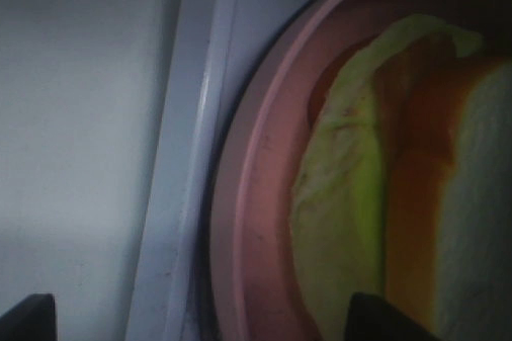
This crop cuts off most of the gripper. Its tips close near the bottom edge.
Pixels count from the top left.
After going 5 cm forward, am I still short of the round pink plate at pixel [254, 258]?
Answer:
Yes.
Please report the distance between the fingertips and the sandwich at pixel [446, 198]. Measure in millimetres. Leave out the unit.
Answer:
117
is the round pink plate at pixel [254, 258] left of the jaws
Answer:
No.
